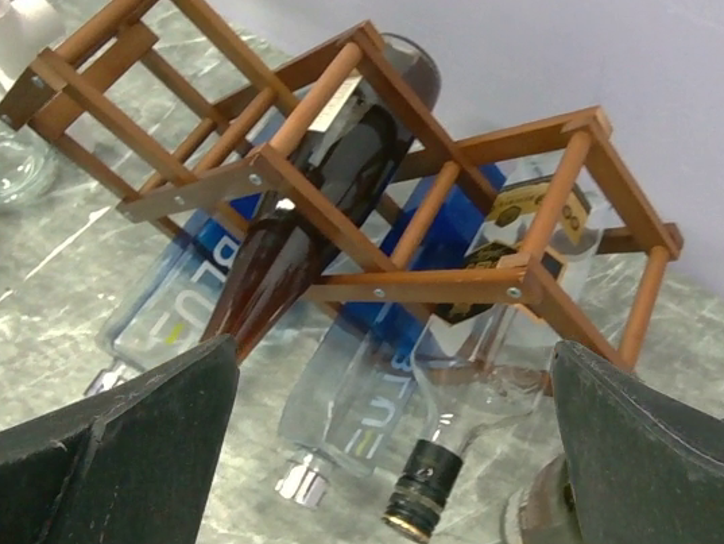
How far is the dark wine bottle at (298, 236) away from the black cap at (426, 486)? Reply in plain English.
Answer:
It comes to 179 mm.
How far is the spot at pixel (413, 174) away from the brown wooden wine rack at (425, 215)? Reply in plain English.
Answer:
It comes to 79 mm.
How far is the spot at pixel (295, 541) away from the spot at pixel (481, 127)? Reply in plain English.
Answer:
It comes to 418 mm.
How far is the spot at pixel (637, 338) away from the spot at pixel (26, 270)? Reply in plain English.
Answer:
It comes to 530 mm.
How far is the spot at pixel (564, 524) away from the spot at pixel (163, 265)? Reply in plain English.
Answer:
It comes to 334 mm.
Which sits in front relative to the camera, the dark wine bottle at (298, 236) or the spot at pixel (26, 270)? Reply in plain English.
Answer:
The dark wine bottle at (298, 236) is nearer.
